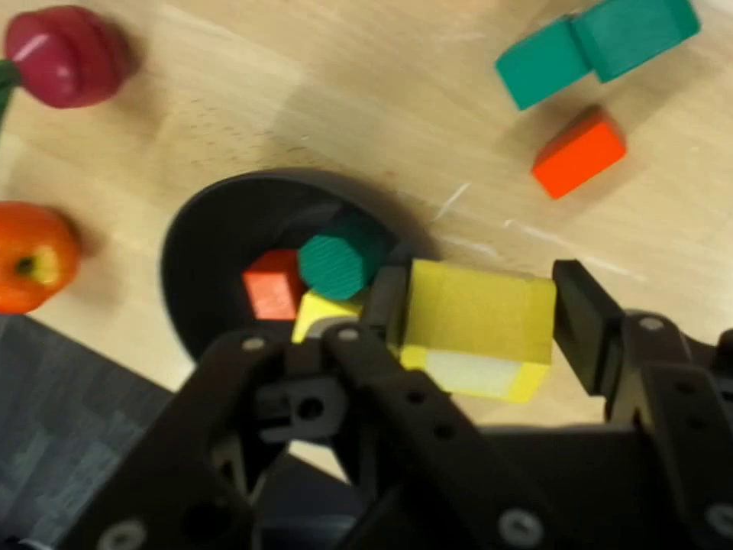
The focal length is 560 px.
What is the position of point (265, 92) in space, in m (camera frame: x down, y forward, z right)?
(-0.100, 0.310, -0.055)

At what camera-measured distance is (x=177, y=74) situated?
325 millimetres

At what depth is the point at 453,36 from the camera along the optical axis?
0.863 ft

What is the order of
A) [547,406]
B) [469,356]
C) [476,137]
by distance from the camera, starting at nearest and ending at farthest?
[469,356] < [476,137] < [547,406]

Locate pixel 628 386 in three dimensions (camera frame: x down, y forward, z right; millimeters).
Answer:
(23, 112, 54)

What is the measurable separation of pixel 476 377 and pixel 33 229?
0.334 m

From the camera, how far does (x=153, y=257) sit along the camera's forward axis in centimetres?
40.1

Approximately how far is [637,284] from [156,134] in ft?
0.958

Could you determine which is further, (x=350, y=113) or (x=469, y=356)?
(x=350, y=113)

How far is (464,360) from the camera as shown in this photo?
152mm

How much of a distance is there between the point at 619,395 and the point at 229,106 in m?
0.271

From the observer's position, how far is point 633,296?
11.46 inches

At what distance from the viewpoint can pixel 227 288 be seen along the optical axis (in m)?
0.345

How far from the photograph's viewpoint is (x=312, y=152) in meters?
0.318

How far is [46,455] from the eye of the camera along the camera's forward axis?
2455 millimetres

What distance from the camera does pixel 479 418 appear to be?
0.369 meters

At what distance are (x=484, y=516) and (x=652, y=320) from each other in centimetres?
8.1

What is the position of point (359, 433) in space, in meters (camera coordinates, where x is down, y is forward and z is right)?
(0.029, 0.102, -0.001)

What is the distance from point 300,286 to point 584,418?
0.192 metres

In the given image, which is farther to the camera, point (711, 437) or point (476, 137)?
point (476, 137)

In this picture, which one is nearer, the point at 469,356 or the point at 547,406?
the point at 469,356

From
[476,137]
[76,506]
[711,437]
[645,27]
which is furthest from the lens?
[76,506]

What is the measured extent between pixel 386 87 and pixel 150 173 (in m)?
0.172
